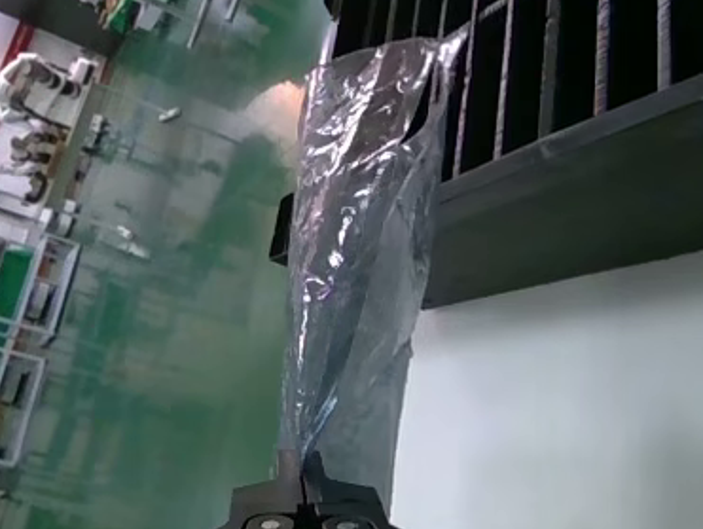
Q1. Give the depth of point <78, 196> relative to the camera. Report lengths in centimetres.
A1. 751.0 cm

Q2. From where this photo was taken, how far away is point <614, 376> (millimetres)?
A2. 505 mm

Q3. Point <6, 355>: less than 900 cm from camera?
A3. yes

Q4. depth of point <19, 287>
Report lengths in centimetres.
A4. 609.5 cm

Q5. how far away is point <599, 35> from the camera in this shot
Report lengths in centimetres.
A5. 42.4 cm

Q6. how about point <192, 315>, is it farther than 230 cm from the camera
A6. yes

